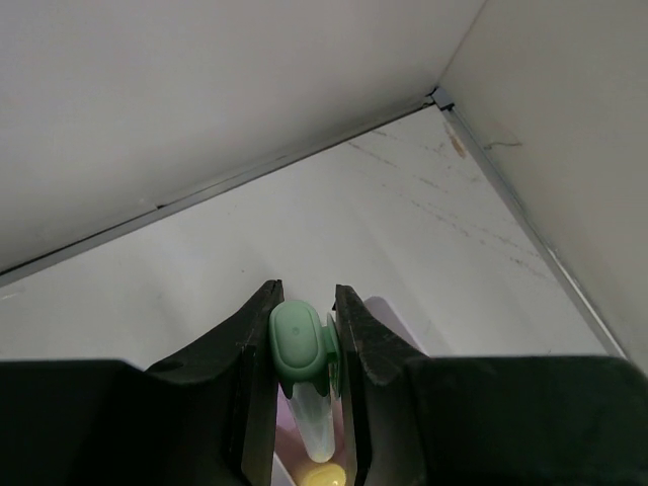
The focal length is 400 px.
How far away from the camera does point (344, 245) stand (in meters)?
0.381

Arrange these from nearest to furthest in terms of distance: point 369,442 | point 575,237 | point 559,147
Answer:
1. point 369,442
2. point 559,147
3. point 575,237

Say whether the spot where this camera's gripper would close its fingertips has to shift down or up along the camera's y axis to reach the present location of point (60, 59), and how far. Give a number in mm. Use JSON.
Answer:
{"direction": "up", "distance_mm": 119}

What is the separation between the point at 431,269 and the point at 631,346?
24.1cm

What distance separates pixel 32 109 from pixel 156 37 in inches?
3.29

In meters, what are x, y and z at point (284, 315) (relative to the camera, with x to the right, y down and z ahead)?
(-0.012, 0.018, 0.109)

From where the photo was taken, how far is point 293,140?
426 mm

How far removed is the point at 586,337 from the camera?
412 millimetres

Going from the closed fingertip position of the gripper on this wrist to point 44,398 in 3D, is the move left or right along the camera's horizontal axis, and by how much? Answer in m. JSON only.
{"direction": "left", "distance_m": 0.017}

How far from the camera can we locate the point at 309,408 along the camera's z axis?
4.67 inches

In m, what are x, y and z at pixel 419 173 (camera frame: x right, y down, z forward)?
(0.100, -0.081, 0.428)

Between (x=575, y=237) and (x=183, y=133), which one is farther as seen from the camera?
(x=575, y=237)

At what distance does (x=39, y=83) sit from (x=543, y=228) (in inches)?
18.85

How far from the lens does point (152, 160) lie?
33.2 centimetres

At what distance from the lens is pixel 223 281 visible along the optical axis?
1.130ft

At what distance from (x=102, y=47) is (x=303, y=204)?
0.677 feet

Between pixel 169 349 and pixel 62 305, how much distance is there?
0.091 metres

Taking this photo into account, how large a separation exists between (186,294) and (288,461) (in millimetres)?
163

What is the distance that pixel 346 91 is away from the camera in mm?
404

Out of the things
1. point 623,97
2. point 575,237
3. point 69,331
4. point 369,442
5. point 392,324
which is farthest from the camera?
point 575,237

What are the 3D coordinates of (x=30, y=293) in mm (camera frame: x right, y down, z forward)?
(-232, 35, 307)

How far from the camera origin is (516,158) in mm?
447

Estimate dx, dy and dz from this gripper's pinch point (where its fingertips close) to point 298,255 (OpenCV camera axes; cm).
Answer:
(-2.1, -1.0, 21.8)

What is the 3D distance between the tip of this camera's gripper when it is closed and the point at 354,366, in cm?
7.3

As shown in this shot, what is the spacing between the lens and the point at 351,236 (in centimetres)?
38.6

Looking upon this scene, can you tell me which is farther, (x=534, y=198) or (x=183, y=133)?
(x=534, y=198)
